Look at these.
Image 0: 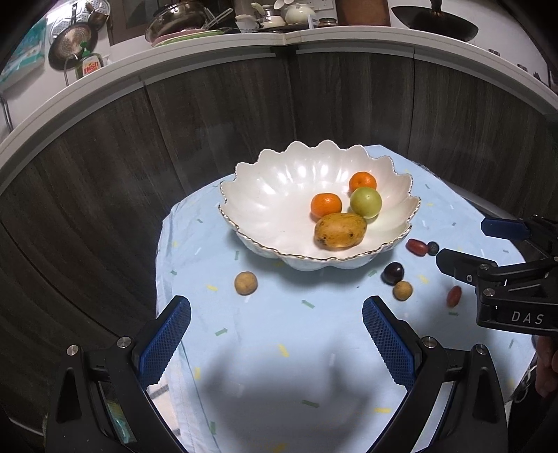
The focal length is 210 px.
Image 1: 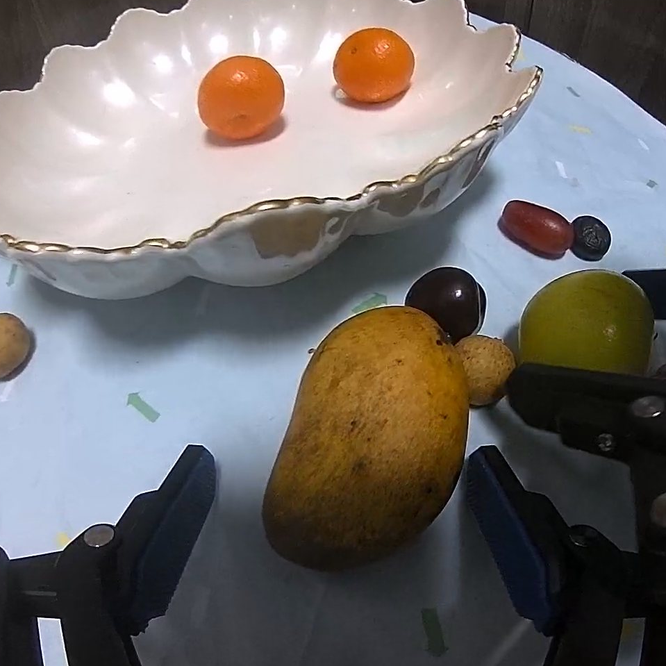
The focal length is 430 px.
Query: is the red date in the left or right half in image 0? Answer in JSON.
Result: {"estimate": "right"}
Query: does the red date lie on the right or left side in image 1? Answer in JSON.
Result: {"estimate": "right"}
